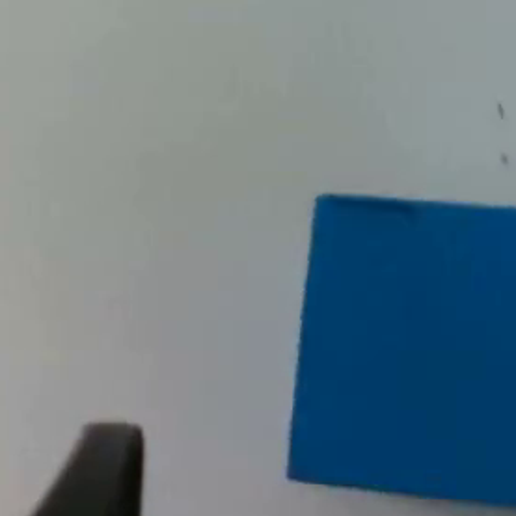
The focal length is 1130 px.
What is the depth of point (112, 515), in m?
0.093
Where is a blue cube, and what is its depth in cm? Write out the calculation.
Location: (459, 367)
Edge pixels: (448, 496), (472, 205)
Apparent span = sqrt((472 - 448)^2 + (496 - 205)^2) = 292 px
Physical span ≈ 4.5 cm
Distance from the camera = focal length * physical span / apparent span = 1130 * 4.5 / 292 = 17.4 cm
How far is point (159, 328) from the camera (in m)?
0.238
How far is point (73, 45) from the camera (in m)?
0.255
